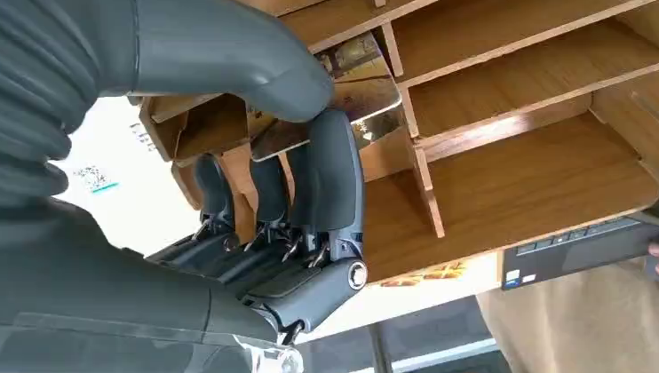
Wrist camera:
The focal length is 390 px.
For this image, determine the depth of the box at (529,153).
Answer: 20.9 cm.
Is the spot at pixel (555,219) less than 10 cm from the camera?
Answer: Nope.
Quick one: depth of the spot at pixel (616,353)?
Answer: 62.1 cm.
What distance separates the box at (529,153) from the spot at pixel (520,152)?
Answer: 0.5 cm.
